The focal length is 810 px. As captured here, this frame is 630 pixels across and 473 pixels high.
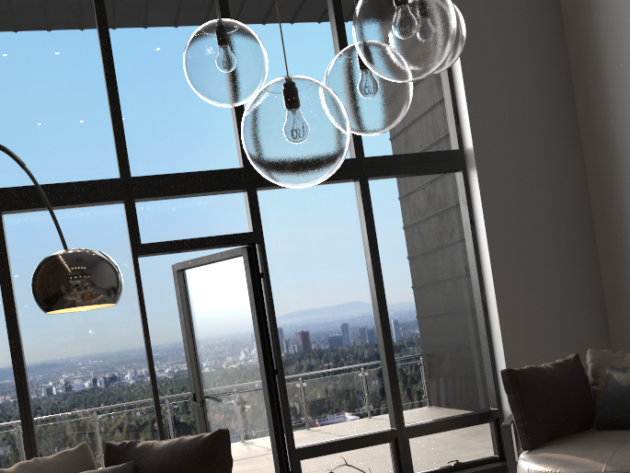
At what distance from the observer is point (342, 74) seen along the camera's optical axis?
209 cm

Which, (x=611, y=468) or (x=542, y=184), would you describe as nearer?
(x=611, y=468)

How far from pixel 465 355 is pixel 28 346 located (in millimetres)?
3208

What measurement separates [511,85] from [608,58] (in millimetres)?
726

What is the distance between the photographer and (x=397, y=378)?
19.5 ft

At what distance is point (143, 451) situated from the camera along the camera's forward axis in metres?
3.94

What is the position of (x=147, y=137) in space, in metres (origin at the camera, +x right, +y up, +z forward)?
(-1.18, 0.69, 5.85)

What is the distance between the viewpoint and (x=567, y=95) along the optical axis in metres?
6.49

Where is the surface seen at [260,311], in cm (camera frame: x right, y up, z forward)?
(-39, -55, 586)

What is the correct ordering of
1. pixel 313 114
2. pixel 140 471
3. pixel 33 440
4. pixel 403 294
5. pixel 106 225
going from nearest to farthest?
1. pixel 313 114
2. pixel 140 471
3. pixel 33 440
4. pixel 106 225
5. pixel 403 294

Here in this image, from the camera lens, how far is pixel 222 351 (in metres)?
6.12

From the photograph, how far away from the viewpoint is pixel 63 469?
12.9ft

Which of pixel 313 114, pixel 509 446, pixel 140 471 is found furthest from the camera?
pixel 509 446

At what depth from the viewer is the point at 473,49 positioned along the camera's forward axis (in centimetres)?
632

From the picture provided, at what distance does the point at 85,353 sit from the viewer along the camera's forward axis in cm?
551

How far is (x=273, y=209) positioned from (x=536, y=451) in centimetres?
260

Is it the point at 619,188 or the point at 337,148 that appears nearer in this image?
the point at 337,148

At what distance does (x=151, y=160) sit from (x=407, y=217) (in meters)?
1.96

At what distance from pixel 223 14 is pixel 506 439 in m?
3.57

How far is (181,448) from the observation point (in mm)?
3826

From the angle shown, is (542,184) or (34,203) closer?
(34,203)

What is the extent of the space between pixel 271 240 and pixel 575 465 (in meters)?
2.79

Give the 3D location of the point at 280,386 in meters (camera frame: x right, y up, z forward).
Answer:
(-0.25, -1.08, 5.75)
